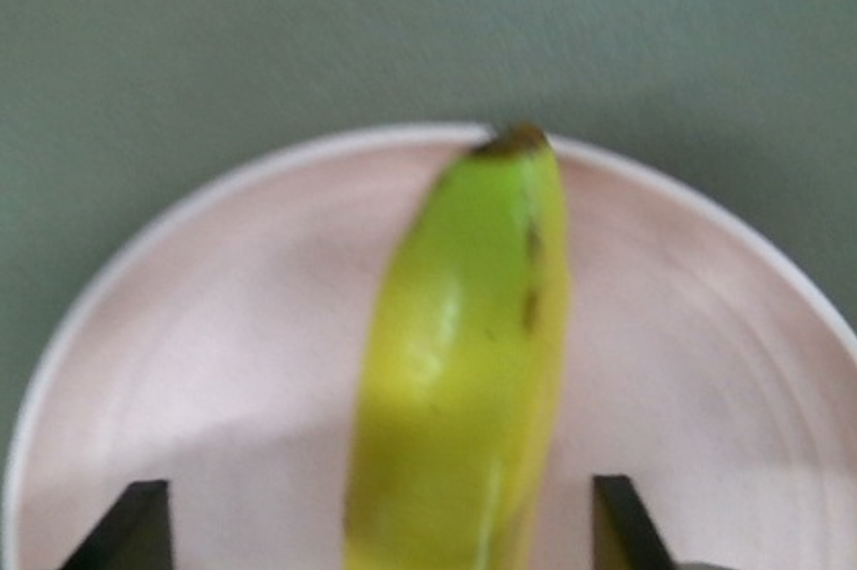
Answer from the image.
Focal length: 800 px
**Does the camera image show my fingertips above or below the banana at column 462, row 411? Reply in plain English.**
The fingertips appear below the banana at column 462, row 411 in the camera image.

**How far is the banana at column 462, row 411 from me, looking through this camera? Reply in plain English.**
Depth: 146 millimeters.

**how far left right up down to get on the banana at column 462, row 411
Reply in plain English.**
The move is 16 millimeters right and 25 millimeters up.

